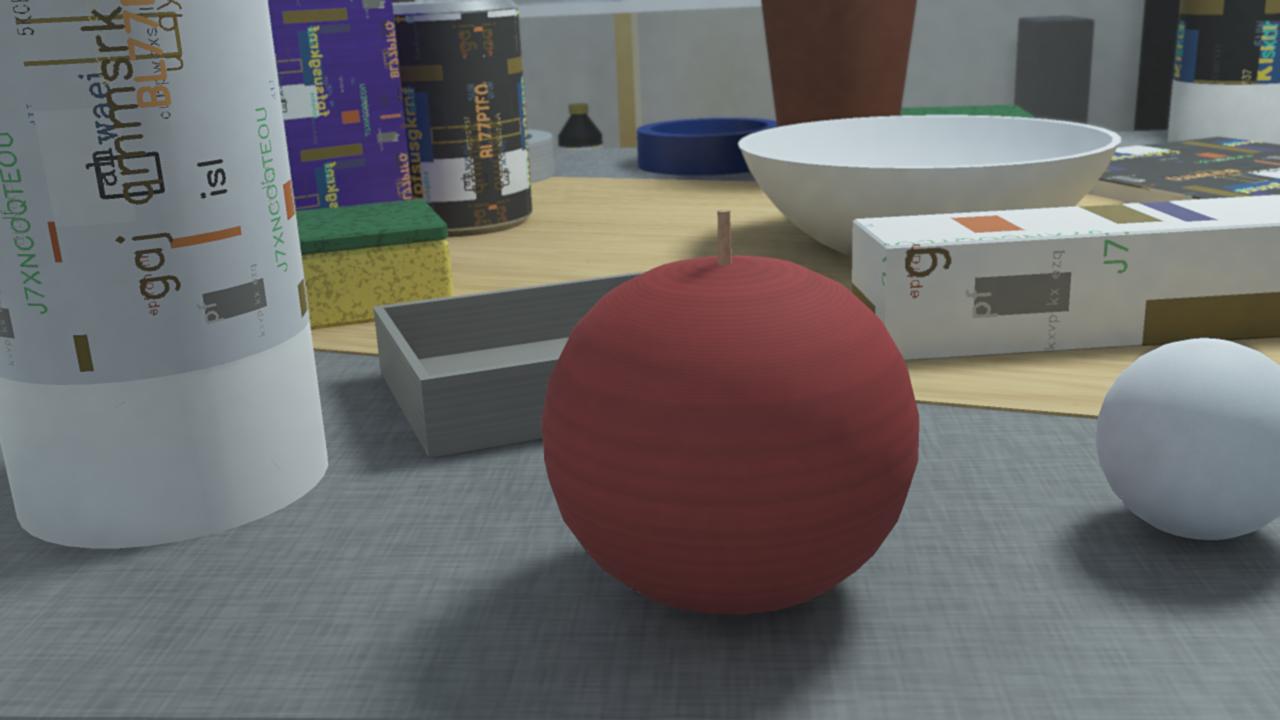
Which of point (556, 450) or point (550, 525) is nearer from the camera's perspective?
point (556, 450)

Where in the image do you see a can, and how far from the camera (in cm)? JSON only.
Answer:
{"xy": [465, 112], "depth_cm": 56.7}

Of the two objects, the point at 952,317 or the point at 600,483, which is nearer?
the point at 600,483

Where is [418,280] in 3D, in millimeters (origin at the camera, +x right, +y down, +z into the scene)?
(-82, -30, 446)

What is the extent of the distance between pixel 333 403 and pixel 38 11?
15.3 centimetres

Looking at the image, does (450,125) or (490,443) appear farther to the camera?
(450,125)

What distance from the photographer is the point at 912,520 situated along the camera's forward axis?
0.894 feet

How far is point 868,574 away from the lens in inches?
9.82

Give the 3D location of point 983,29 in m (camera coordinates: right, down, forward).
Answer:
(0.909, -0.875, 3.172)

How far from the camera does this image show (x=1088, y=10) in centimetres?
298.5

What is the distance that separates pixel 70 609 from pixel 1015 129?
0.456 m

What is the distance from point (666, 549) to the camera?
0.687 feet

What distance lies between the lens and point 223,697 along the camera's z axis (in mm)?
216

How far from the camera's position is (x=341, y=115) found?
50.2 cm

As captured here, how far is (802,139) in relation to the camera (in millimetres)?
570

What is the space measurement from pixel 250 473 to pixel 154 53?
0.097m

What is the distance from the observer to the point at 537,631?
0.765 feet

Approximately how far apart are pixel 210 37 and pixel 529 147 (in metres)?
0.469
